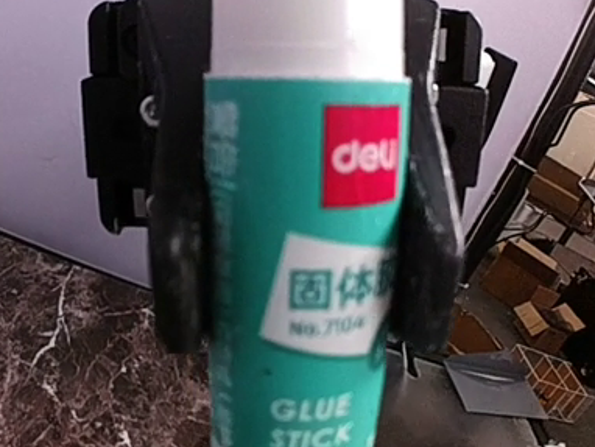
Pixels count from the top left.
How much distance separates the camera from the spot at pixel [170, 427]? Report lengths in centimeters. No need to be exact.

Its depth is about 51 centimeters.

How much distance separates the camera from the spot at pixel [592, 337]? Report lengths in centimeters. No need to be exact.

Its depth is about 307 centimeters.

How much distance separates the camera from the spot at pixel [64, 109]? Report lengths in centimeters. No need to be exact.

Its depth is about 65 centimeters.

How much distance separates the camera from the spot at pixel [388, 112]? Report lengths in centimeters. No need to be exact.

Its depth is about 5 centimeters.

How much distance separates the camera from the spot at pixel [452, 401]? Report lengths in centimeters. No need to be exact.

Its depth is about 79 centimeters.

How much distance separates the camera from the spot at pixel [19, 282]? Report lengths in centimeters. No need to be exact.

Its depth is about 58 centimeters.

